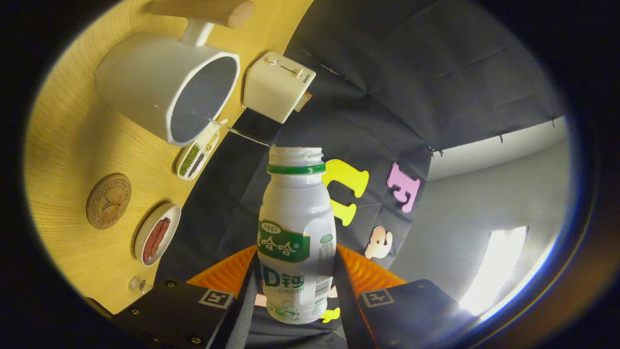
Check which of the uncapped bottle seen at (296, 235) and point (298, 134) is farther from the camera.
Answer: point (298, 134)
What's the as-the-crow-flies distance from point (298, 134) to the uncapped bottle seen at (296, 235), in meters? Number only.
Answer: 1.004
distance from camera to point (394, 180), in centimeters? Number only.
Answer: 135.2
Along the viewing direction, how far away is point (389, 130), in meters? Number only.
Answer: 1.401
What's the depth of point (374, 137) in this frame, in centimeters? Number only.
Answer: 132.1
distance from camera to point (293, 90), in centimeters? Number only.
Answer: 58.3
